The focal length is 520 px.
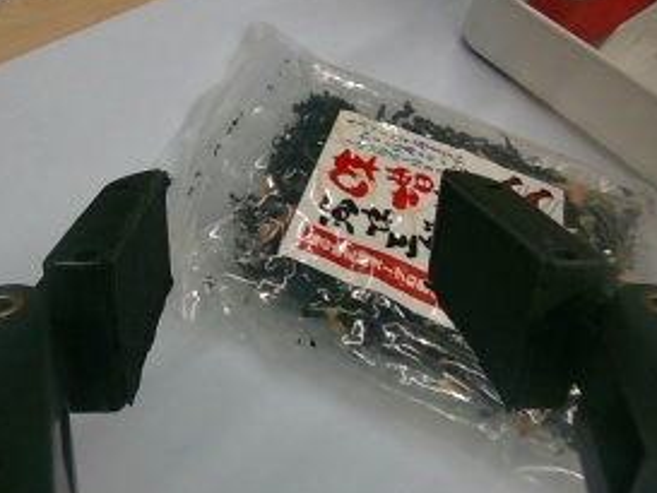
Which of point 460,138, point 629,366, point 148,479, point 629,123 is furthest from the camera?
point 629,123

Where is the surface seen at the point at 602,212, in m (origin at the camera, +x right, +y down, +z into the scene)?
(0.138, -0.017, 0.281)

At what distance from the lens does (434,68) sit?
346mm

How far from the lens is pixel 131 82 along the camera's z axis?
27.7 cm

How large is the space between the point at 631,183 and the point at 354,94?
16.3 cm

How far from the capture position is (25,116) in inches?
9.78

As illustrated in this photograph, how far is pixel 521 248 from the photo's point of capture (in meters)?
0.09

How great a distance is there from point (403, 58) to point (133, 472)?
284 mm

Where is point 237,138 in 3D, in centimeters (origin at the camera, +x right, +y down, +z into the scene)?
(-4.6, -5.3, 25.4)

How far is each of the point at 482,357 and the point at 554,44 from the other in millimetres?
274

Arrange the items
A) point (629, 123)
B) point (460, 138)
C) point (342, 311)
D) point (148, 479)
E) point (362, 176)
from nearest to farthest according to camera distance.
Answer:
point (148, 479), point (342, 311), point (362, 176), point (460, 138), point (629, 123)

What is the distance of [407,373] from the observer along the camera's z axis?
212 mm

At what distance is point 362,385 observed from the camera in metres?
0.23

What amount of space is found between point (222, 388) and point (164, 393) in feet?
0.07

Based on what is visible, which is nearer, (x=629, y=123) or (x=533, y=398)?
(x=533, y=398)

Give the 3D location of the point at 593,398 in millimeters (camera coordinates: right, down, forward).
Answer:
(37, 22, 80)

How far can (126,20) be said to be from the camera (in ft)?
0.99

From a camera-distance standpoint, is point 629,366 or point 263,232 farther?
point 263,232

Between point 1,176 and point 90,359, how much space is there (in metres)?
0.20

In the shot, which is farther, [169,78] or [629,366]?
[169,78]

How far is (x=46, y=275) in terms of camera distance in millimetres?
71

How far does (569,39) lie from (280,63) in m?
0.16

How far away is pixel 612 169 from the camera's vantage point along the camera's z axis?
13.17 inches
